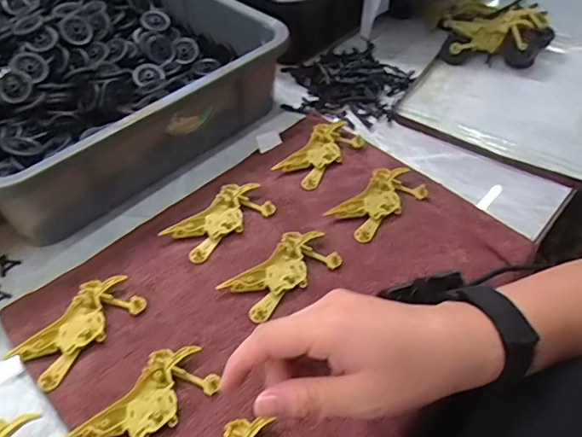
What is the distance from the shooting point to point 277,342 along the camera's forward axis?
25.5cm

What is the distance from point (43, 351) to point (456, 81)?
56.2 cm

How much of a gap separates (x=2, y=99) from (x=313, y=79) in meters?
0.36

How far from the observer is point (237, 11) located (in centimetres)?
56.6

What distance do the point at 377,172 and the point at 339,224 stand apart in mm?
73

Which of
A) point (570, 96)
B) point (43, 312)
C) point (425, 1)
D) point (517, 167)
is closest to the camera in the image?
point (43, 312)

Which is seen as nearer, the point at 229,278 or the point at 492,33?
the point at 229,278

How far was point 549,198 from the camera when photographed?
51.9 cm

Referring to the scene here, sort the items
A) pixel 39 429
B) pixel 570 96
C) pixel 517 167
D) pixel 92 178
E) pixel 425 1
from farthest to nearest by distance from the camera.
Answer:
pixel 425 1, pixel 570 96, pixel 517 167, pixel 92 178, pixel 39 429

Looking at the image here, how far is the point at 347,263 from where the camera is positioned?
0.44m

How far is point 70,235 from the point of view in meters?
0.47

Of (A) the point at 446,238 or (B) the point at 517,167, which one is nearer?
(A) the point at 446,238

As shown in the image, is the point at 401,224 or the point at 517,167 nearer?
the point at 401,224

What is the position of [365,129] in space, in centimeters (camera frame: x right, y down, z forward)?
(9.0, -10.7, 57.7)

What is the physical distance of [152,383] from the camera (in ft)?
1.20

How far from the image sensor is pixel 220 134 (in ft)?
1.80

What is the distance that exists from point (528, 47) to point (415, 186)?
0.31 metres

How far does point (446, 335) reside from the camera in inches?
10.29

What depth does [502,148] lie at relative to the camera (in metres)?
0.56

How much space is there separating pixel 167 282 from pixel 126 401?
0.11m

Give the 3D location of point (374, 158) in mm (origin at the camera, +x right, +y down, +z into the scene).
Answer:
(94, -68, 542)

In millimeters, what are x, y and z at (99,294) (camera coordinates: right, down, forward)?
(-164, 64, 410)

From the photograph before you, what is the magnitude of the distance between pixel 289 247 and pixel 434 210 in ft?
0.52
